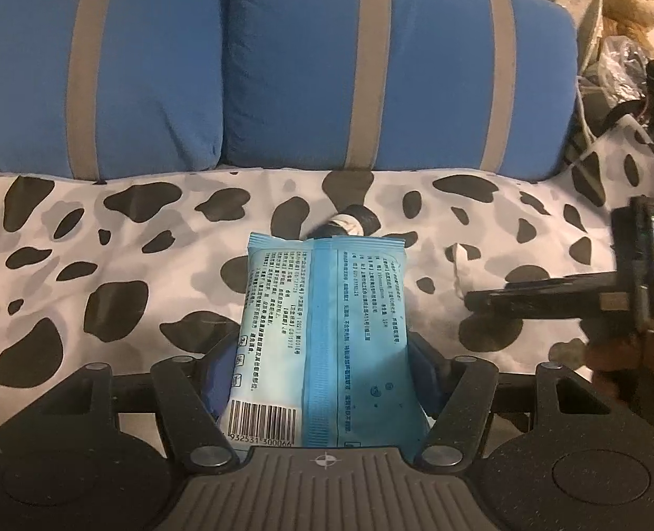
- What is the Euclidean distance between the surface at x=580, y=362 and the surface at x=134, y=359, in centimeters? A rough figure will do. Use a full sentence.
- The surface at x=134, y=359 lies at a distance from the surface at x=580, y=362 of about 42 cm.
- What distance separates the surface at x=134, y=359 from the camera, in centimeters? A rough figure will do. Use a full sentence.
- The surface at x=134, y=359 has a depth from the camera of 30 cm.
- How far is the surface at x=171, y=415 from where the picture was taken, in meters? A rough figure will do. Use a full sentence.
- The estimated depth of the surface at x=171, y=415 from the camera is 0.07 m.
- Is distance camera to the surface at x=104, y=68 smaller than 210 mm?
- No
